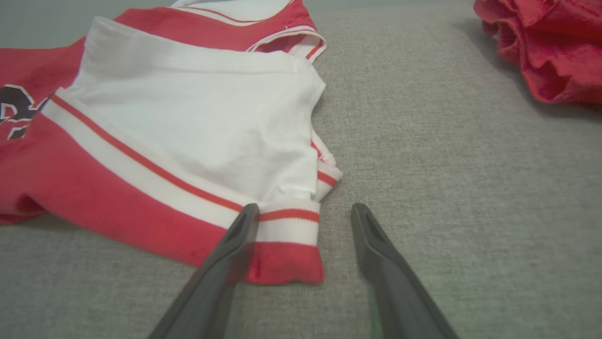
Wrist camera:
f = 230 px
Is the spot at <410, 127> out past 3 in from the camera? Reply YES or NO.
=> YES
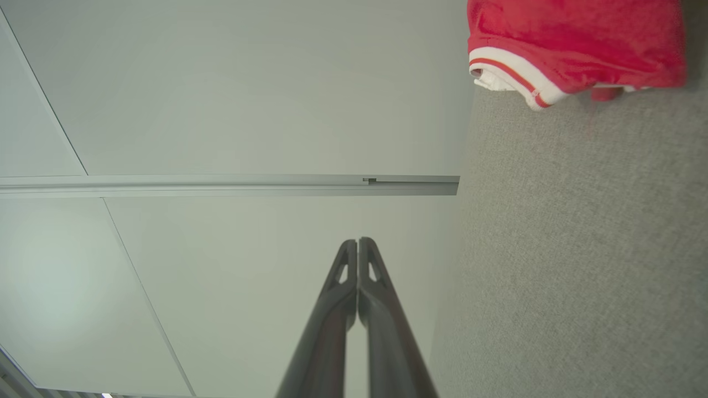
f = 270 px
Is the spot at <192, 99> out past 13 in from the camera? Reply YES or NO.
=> YES
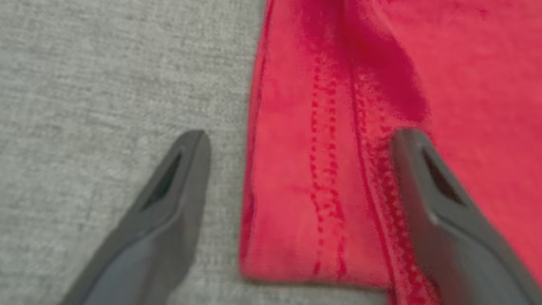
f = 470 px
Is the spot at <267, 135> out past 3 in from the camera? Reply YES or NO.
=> YES
